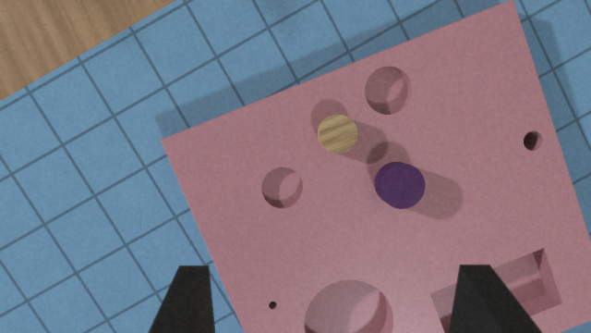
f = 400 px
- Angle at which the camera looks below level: 84 deg
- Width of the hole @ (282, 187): 22mm
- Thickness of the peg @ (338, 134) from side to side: 19mm
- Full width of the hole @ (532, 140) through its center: 11mm
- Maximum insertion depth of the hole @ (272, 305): 7mm
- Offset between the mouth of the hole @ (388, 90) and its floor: 7mm
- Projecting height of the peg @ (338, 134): 9mm
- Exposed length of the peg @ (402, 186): 12mm
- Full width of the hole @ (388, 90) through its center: 25mm
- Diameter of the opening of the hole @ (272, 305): 4mm
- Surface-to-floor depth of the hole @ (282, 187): 5mm
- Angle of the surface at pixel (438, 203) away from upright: 90 deg
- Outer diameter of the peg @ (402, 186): 23mm
